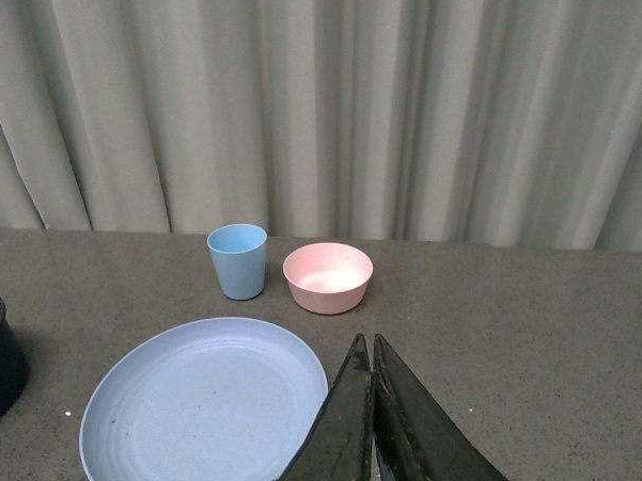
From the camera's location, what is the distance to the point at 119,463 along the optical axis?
0.357 meters

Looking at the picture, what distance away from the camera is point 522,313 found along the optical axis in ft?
1.799

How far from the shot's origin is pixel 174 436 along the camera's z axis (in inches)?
15.14

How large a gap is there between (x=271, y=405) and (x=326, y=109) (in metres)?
0.422

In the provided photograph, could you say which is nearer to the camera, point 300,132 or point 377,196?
point 300,132

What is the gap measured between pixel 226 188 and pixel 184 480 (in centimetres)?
44.0

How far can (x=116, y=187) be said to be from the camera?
693 millimetres

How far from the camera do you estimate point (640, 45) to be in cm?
55.2

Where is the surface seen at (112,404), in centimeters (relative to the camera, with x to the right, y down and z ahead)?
(-20.1, 15.9, 40.5)

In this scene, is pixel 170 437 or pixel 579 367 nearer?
pixel 170 437

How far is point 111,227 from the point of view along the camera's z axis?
0.752 m

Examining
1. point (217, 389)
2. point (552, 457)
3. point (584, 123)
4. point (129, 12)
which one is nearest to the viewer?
point (552, 457)

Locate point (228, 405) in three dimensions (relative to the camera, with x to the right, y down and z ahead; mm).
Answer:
(-92, 163, 415)

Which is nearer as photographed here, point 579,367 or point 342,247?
point 579,367

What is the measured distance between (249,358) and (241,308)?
0.101m

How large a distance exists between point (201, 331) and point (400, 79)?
432mm

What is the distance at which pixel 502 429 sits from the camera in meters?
0.395

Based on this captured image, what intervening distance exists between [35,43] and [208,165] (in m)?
0.293

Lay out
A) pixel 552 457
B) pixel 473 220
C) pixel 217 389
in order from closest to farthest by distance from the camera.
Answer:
pixel 552 457
pixel 217 389
pixel 473 220

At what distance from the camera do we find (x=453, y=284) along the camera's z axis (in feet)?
1.990

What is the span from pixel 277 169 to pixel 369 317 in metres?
0.295

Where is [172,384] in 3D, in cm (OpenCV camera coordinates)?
(-15.4, 15.0, 43.7)

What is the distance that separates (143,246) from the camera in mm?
704
